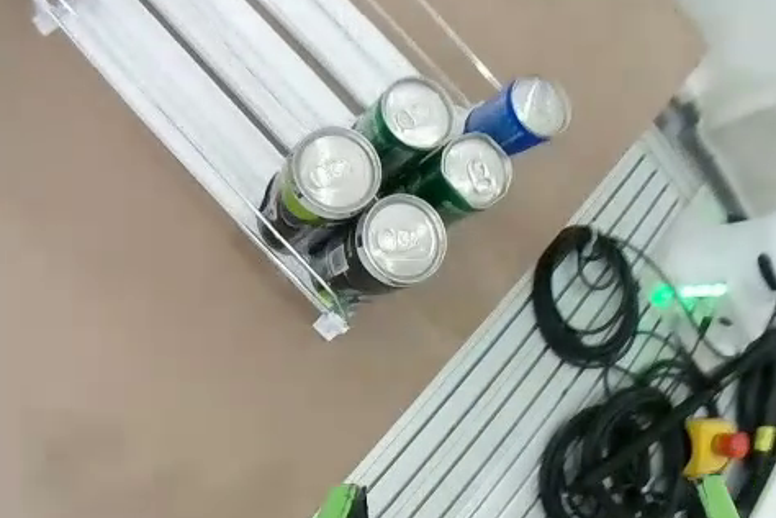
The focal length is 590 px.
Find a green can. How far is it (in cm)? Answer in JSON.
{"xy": [408, 122], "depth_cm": 36.2}
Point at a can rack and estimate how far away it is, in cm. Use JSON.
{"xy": [179, 17], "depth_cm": 42.8}
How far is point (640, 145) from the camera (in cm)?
84.7
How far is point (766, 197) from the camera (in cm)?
192.1
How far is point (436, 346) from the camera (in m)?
0.513
